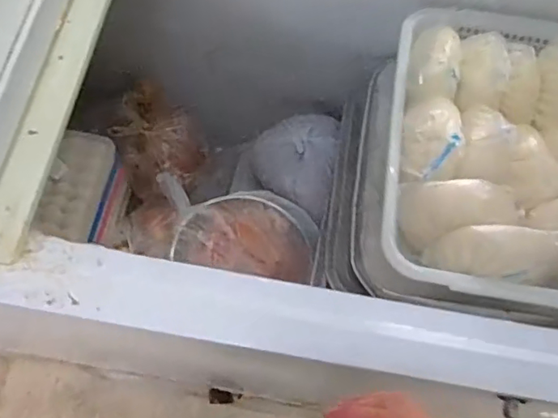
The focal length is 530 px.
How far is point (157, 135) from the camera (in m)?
1.063
